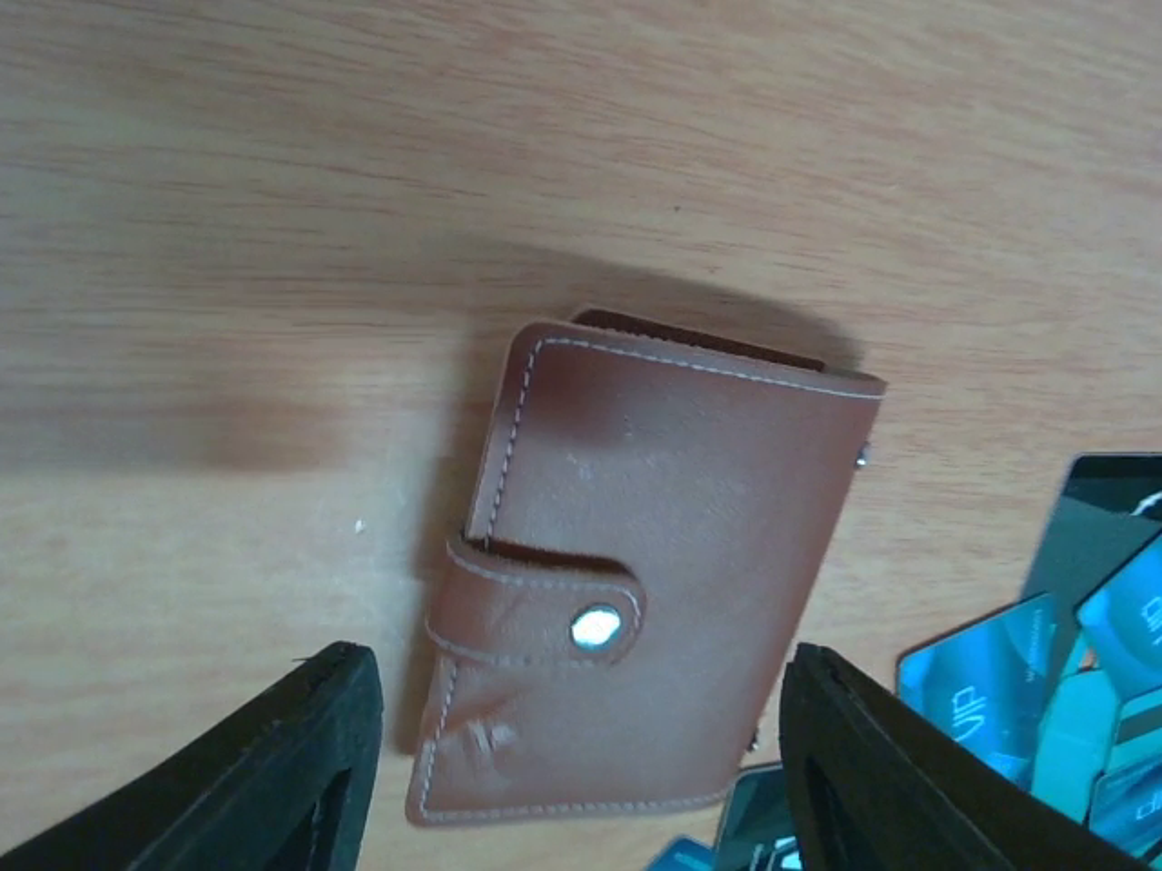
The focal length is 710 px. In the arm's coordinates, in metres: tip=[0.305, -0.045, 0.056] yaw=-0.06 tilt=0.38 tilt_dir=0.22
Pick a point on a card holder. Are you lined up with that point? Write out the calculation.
Card holder: pixel (667, 470)
Spot straight below the gripper: (520, 573)
Offset right in the picture: about 0.027 m
Offset up in the picture: about 0.015 m
Picture right, in the arm's axes = (cos(yaw), sin(yaw)) = (cos(-0.06), sin(-0.06)) = (0.998, -0.060)
Picture up, in the arm's axes = (-sin(yaw), cos(yaw)) = (0.060, 0.998)
Move = offset right * picture right + offset up * picture up = 0.027 * (0.998, -0.060) + 0.015 * (0.060, 0.998) = (0.028, 0.013) m
Target = tip + move = (0.305, -0.045) + (0.028, 0.013) = (0.333, -0.032) m
Distance to move = sqrt(0.028^2 + 0.013^2) = 0.031 m
Lined up (within 0.02 m)? 0.031 >= 0.02, so no
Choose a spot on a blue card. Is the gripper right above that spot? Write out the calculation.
Blue card: pixel (977, 685)
Spot straight below the gripper: (520, 573)
Offset right in the picture: about 0.140 m
Offset up in the picture: about -0.074 m
Picture right, in the arm's axes = (cos(yaw), sin(yaw)) = (cos(-0.06), sin(-0.06)) = (0.998, -0.060)
Picture up, in the arm's axes = (-sin(yaw), cos(yaw)) = (0.060, 0.998)
Move = offset right * picture right + offset up * picture up = 0.140 * (0.998, -0.060) + (-0.074) * (0.060, 0.998) = (0.135, -0.082) m
Target = tip + move = (0.305, -0.045) + (0.135, -0.082) = (0.440, -0.127) m
Distance to move = sqrt(0.135^2 + (-0.082)^2) = 0.158 m
Lined up (within 0.02 m)? 0.158 >= 0.02, so no
